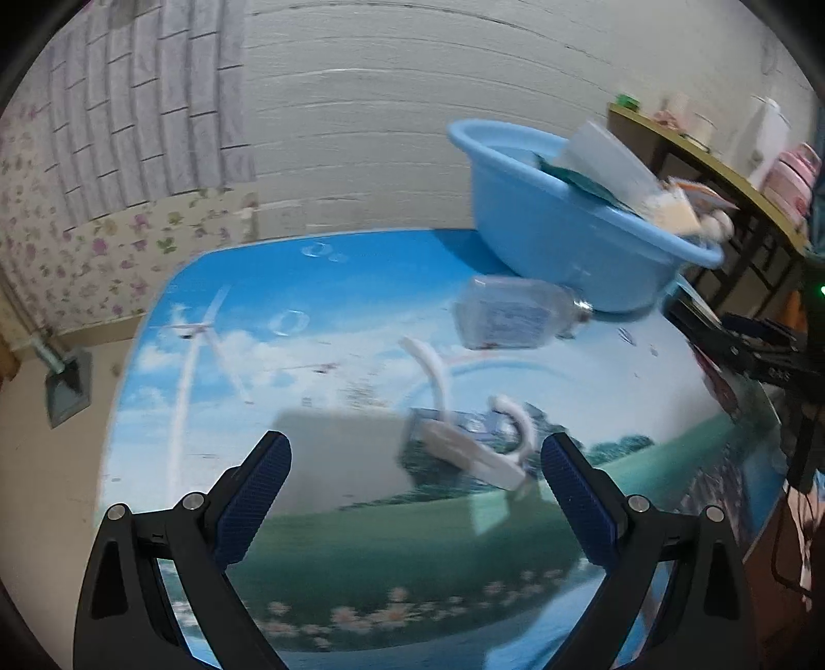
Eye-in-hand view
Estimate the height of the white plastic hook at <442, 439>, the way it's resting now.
1.6cm

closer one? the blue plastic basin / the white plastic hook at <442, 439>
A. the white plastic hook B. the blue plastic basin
A. the white plastic hook

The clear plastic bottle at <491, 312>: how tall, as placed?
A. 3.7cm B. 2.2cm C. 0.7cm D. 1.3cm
A. 3.7cm

